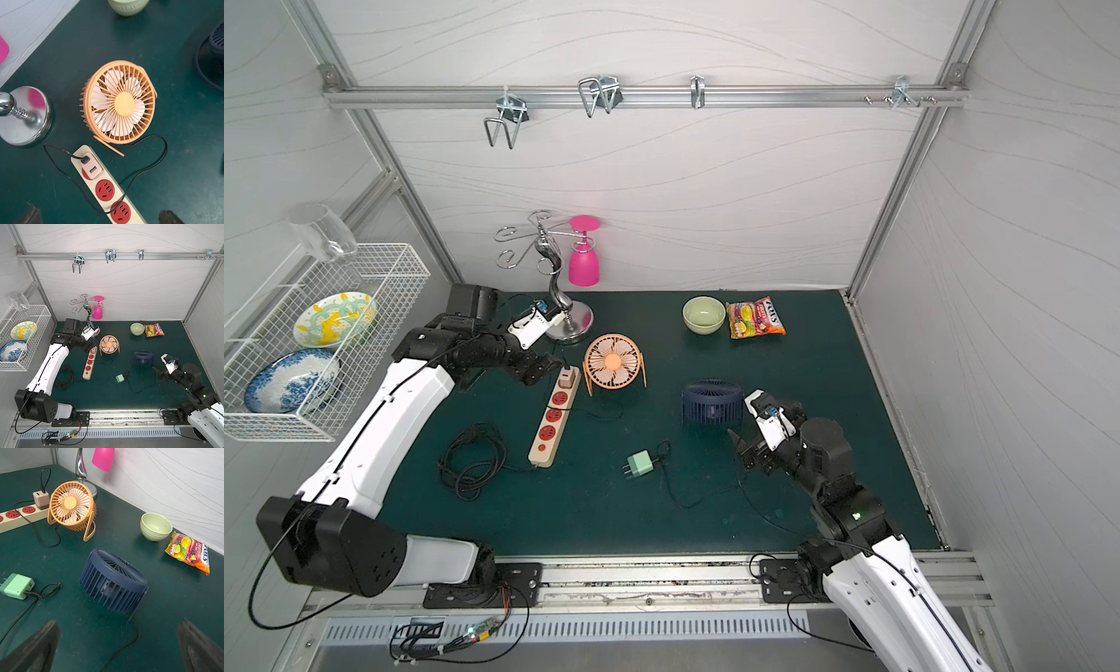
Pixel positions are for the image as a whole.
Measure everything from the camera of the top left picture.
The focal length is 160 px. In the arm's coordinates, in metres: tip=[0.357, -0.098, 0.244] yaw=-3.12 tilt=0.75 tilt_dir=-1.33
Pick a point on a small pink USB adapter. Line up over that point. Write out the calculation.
Small pink USB adapter: at (89, 166)
Spot straight below the gripper: (123, 187)
Error right in the image: about -0.061 m
Error up in the image: about 0.037 m
Image right, in the arm's axes = (cos(yaw), sin(yaw)) = (cos(-3.12), sin(-3.12)) = (-1.000, -0.022)
Image up, in the arm's axes = (-sin(yaw), cos(yaw)) = (0.022, -1.000)
Move = error right * image right + error up * image up = -0.061 * (-1.000, -0.022) + 0.037 * (0.022, -1.000) = (0.062, -0.036) m
New position = tip + move = (0.357, -0.098) + (0.062, -0.036) = (0.419, -0.134) m
Length of the move = sqrt(0.062^2 + (-0.036)^2) = 0.072 m
Lined up already (within 0.02 m)? 0.072 >= 0.02, so no
